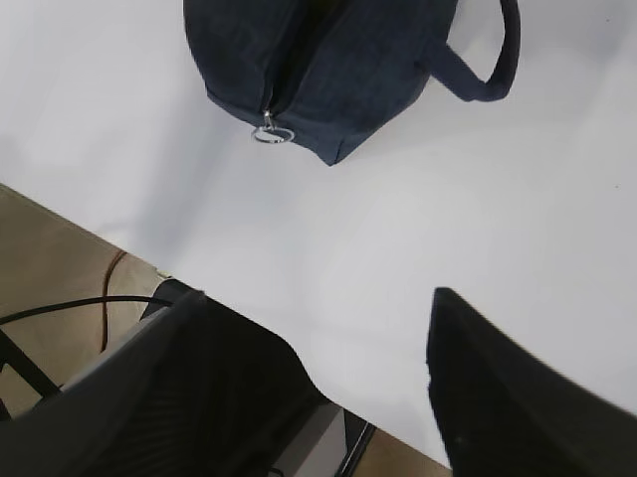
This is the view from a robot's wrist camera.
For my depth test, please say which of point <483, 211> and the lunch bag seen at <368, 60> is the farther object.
point <483, 211>
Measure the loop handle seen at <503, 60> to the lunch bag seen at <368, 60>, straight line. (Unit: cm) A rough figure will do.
13 cm
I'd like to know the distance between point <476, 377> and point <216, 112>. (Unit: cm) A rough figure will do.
40 cm
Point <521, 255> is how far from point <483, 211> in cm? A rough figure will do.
5 cm
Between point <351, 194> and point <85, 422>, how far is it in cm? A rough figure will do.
36 cm
